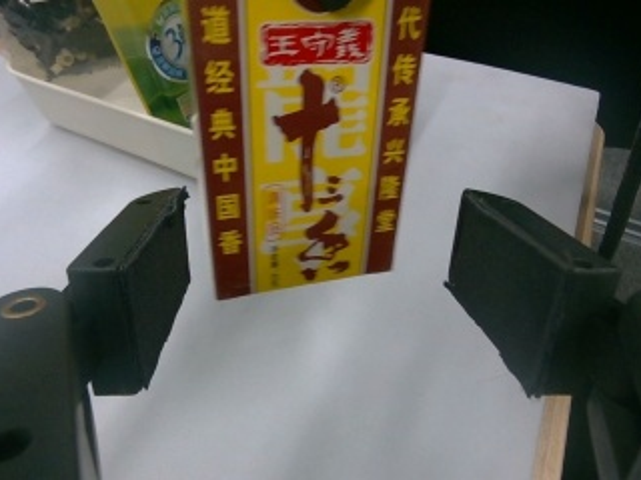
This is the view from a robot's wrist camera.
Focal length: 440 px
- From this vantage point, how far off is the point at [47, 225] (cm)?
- 25.9 cm
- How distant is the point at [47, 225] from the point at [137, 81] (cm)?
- 10.9 cm
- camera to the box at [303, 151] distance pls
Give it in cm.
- 11.6 cm
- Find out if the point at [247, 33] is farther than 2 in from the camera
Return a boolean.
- True
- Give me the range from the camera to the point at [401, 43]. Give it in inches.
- 4.3 in
